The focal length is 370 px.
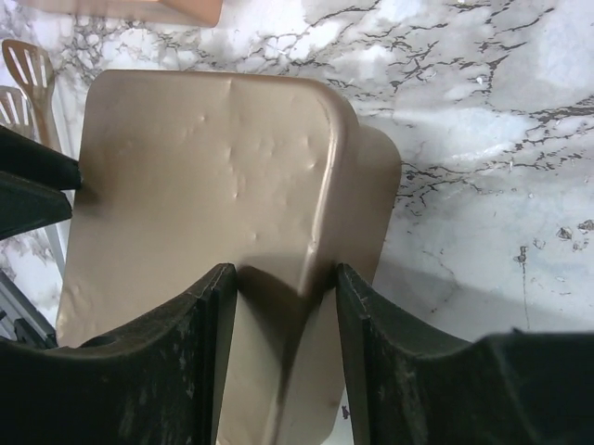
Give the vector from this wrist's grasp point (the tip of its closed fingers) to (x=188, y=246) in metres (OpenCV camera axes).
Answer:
(-0.045, -0.010, 0.017)

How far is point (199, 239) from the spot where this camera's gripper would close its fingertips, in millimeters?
43

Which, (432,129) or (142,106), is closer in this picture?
(432,129)

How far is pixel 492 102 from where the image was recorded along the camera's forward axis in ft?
0.481

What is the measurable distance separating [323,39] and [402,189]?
0.302 feet

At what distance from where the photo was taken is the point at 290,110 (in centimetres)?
13.2

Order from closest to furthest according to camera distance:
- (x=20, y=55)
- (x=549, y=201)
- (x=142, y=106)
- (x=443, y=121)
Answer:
(x=549, y=201), (x=443, y=121), (x=142, y=106), (x=20, y=55)

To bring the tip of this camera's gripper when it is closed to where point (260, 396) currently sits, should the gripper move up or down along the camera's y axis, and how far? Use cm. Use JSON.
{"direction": "down", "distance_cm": 4.8}

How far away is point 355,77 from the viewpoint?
183mm

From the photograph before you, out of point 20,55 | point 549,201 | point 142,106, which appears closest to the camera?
point 549,201

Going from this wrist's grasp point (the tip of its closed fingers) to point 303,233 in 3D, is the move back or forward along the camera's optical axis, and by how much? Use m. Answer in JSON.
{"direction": "back", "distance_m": 0.021}

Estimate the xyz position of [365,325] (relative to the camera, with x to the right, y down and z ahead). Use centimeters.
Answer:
(1.5, 2.3, 8.3)

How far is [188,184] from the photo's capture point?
16.6 cm

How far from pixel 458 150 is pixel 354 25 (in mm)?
84

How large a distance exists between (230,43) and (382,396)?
235mm

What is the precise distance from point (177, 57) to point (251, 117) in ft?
0.547

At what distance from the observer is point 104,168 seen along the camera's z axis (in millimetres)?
209

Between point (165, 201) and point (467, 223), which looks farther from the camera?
point (165, 201)

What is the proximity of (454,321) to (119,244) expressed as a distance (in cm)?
17.7

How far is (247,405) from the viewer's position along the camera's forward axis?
5.75 inches

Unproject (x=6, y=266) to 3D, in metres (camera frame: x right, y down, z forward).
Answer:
(-0.451, 0.064, 0.552)

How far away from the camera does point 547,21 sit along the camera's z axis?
0.441ft

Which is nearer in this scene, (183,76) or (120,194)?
(183,76)

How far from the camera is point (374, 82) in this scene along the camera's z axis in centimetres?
17.7

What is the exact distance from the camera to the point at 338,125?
0.122 m

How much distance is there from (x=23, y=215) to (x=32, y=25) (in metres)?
0.385

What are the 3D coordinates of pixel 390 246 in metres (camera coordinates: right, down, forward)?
(0.044, 0.010, 0.177)
